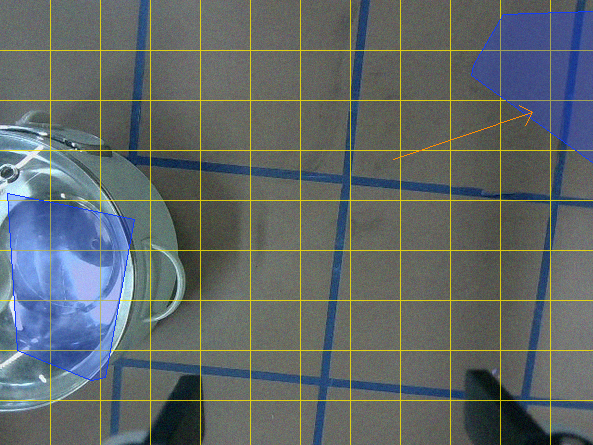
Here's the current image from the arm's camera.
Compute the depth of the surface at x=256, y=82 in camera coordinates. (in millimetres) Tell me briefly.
475mm or so.
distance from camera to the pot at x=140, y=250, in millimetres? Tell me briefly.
Depth: 365mm.
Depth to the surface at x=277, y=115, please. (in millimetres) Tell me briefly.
Approximately 478mm.
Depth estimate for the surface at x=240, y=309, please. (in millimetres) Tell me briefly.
Close to 496mm.
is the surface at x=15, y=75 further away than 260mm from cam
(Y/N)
Y
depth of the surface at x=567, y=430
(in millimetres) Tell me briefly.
Around 501mm.
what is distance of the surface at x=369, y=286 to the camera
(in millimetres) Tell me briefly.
I'd estimate 492mm.
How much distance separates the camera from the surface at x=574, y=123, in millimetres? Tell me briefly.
474mm from the camera.
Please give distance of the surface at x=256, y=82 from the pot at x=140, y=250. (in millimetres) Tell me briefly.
That's roughly 227mm.
